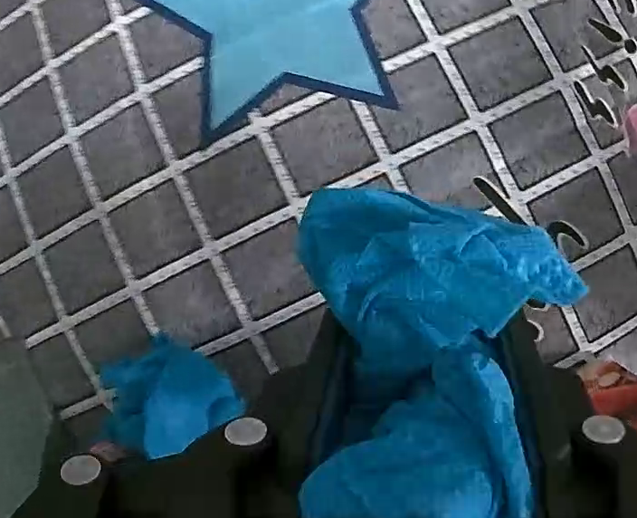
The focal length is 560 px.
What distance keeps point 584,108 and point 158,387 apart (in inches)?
7.91

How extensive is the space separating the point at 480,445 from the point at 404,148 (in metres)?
0.162

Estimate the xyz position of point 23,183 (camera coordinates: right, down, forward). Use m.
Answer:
(-0.144, -0.031, 0.240)

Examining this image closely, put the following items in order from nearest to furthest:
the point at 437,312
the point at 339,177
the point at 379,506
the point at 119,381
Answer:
the point at 379,506 < the point at 437,312 < the point at 119,381 < the point at 339,177

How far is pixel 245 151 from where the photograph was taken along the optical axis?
0.229 m

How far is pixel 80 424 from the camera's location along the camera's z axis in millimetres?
245

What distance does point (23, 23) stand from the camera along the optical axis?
9.21 inches

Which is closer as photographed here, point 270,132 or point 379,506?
point 379,506

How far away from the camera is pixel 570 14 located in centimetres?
20.8

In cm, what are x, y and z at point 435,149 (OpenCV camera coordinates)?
(4.8, -4.5, 22.1)

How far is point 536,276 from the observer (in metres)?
0.091

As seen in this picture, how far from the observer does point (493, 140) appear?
0.218 meters

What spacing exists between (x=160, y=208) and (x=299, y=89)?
79 mm

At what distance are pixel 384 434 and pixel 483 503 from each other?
0.019 meters

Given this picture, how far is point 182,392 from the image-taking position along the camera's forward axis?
178 mm

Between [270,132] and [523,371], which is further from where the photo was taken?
[270,132]

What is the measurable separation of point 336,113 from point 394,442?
0.170 meters

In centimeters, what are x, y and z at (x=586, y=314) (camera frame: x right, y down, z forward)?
(11.5, 2.7, 22.1)

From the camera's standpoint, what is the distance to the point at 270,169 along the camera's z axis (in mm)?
229

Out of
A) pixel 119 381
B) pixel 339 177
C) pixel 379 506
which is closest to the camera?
pixel 379 506

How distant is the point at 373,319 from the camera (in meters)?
0.096

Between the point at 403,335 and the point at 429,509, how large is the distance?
0.033 m
